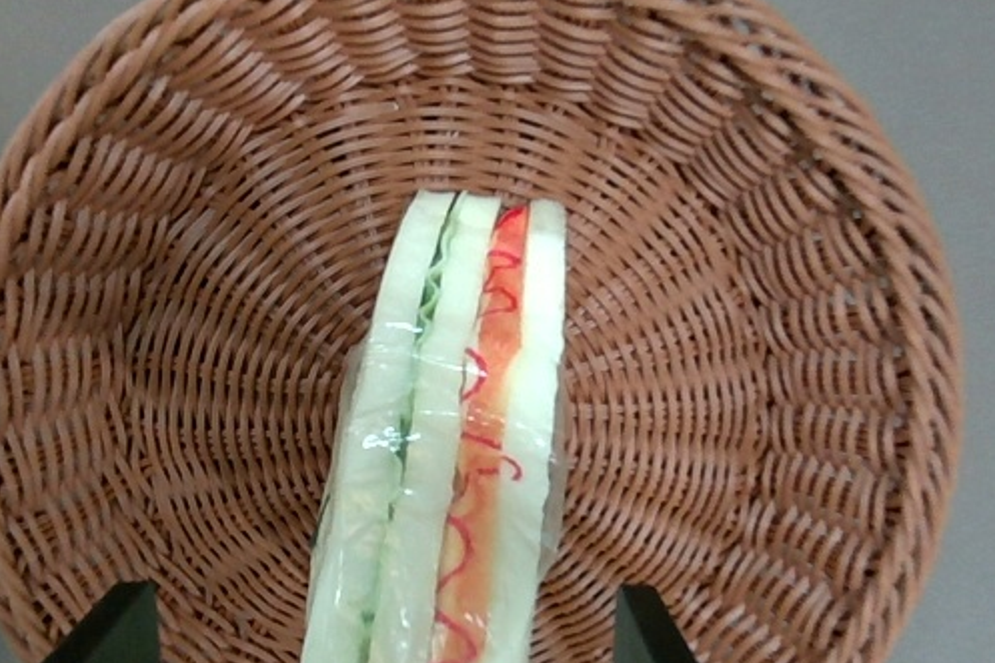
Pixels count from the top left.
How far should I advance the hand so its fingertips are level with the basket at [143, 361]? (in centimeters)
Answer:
10.5
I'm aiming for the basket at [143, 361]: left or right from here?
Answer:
left
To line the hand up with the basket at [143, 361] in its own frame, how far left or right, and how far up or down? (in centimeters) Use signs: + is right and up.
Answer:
-9.1, 3.1
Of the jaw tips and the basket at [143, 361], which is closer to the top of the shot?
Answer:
the basket at [143, 361]
